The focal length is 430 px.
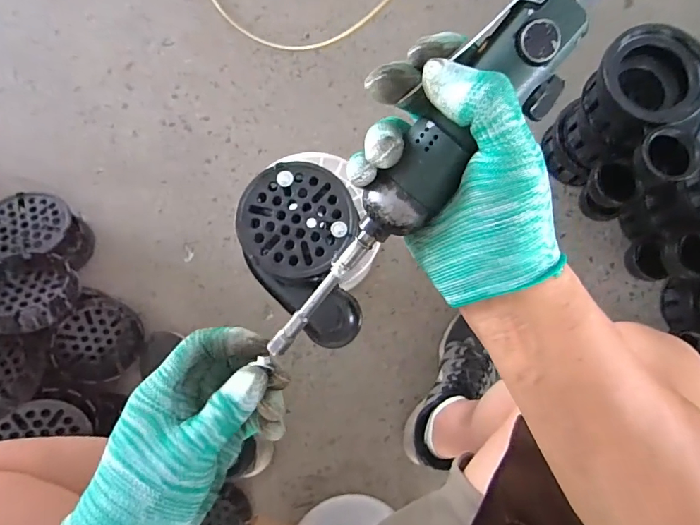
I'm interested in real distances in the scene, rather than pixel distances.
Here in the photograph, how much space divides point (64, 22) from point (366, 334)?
85.6 centimetres

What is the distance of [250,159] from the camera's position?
0.834m

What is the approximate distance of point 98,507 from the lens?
0.826 feet

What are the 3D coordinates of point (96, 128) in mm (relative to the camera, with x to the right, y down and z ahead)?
(-471, -252, 855)

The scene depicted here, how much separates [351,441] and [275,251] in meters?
0.429

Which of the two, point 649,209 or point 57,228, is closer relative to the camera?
point 649,209

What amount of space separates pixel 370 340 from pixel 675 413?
1.866ft

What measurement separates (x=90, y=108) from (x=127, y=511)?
32.89 inches

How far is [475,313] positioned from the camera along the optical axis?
25.1cm

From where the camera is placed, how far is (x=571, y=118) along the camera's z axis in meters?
0.701

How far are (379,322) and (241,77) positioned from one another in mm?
543

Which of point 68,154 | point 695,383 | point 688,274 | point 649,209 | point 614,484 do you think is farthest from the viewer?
point 68,154

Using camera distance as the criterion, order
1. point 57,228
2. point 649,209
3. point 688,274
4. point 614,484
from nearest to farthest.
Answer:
1. point 614,484
2. point 688,274
3. point 649,209
4. point 57,228

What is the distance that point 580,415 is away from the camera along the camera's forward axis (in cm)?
23.3

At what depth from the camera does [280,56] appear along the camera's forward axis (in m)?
0.857

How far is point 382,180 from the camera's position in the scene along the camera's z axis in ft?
0.764

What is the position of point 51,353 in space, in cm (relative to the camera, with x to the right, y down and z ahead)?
(-45.1, 13.9, 70.0)

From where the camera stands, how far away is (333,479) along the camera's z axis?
2.471ft

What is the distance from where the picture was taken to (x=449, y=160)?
22.2 centimetres

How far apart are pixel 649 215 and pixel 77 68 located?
3.587 feet

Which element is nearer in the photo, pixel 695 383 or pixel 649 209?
pixel 695 383

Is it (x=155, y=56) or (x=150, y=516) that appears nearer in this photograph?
(x=150, y=516)

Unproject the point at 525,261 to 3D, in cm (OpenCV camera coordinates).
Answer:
(9.2, -0.1, 21.8)
